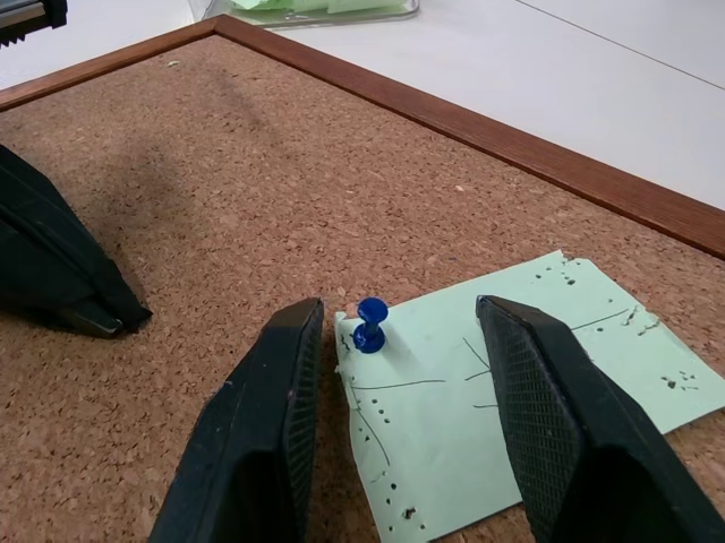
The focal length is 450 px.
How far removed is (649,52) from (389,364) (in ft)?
0.739

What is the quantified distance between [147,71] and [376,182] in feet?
0.488

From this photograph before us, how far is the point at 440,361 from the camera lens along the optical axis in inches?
3.99

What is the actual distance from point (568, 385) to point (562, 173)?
0.094 metres

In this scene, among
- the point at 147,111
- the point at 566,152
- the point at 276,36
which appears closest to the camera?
the point at 566,152

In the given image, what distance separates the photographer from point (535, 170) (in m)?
0.145

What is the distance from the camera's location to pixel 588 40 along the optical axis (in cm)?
23.5

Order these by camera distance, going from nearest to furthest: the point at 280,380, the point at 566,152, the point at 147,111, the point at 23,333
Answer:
1. the point at 280,380
2. the point at 23,333
3. the point at 566,152
4. the point at 147,111

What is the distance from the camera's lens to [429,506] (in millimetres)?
81

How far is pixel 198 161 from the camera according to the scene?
16.3 cm

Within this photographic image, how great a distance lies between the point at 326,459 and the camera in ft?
0.290

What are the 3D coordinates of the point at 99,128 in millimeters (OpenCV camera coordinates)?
(-108, -60, 184)

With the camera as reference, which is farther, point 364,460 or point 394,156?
point 394,156

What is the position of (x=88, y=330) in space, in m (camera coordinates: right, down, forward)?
(-0.067, 0.014, 0.110)

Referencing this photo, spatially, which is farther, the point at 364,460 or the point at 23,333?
the point at 23,333

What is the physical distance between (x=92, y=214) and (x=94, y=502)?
95 millimetres

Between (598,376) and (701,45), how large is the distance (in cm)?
23.8

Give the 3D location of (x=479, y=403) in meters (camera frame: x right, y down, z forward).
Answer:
(0.026, 0.028, 0.094)

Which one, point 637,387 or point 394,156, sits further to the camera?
point 394,156

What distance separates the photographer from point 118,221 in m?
0.142

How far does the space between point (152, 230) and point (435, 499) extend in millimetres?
111

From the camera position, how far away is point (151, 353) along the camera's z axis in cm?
10.8

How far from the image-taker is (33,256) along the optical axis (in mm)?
101
